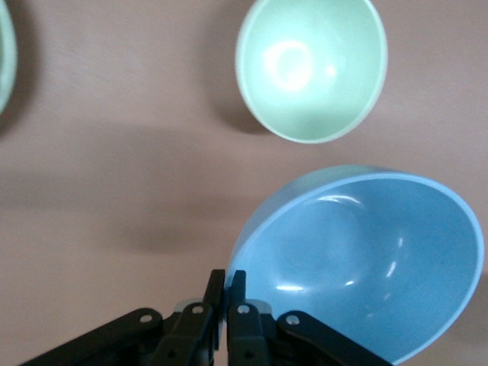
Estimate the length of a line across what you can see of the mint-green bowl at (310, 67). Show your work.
Real span ≈ 13.8 cm
Edge pixels: (235, 72), (386, 72)
Span in the image = 386 - 235 = 151 px
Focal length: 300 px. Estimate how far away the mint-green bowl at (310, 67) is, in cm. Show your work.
Distance from the camera = focal length × real span / span in the image = 300 × 13.8 / 151 = 27.4 cm
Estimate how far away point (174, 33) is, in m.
0.272
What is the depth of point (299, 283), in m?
0.204
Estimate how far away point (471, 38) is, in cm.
33.8
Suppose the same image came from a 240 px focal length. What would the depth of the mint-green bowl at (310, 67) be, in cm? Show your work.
Distance from the camera = focal length × real span / span in the image = 240 × 13.8 / 151 = 21.9 cm
